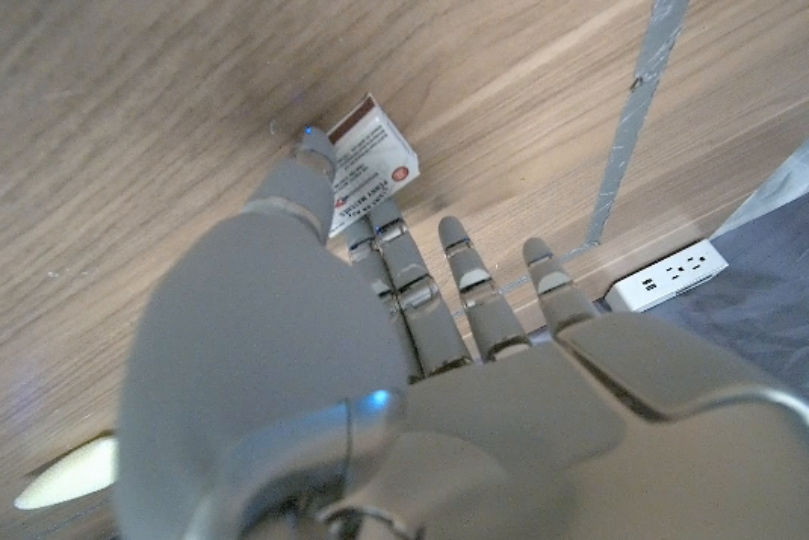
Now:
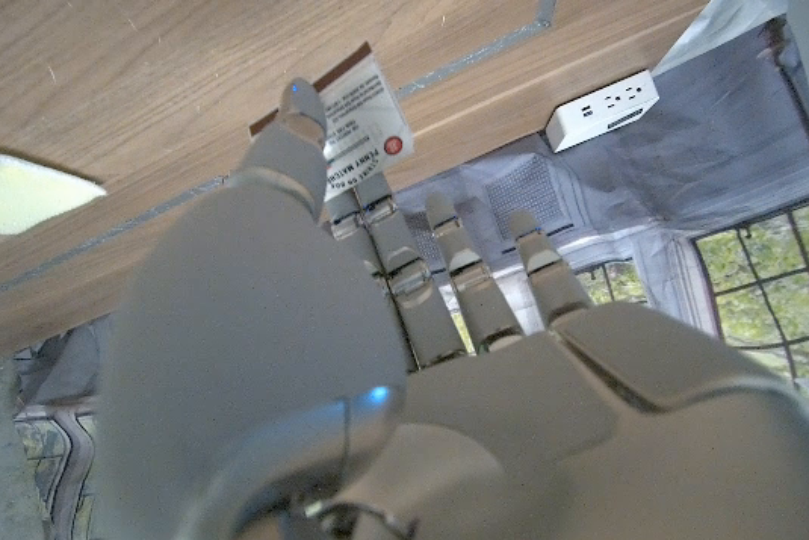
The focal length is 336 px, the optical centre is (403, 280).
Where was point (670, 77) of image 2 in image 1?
[732, 238]
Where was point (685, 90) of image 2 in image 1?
[754, 248]
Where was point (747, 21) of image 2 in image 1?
[804, 184]
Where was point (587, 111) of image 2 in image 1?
[649, 284]
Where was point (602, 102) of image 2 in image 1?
[664, 273]
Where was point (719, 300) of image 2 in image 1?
out of view
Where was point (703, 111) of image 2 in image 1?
[786, 267]
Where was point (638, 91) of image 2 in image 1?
[702, 260]
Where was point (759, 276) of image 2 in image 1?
out of view
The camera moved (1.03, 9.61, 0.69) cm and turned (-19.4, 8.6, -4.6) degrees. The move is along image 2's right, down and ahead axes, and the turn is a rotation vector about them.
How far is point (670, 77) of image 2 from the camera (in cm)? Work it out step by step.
Same point in image 1: (732, 238)
Lens distortion: small, but non-square pixels can throw off triangulation
Estimated depth ≈ 54.6 cm
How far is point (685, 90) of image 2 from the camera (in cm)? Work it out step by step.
Same point in image 1: (754, 248)
Lens distortion: small, but non-square pixels can throw off triangulation
Estimated depth ≈ 54.1 cm
